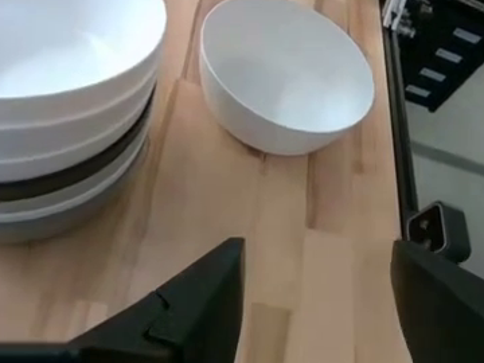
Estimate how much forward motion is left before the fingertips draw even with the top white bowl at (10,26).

6.9 inches

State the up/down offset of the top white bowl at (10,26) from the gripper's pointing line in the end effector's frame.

2.2 inches up

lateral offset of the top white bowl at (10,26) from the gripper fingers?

6.9 inches to the left

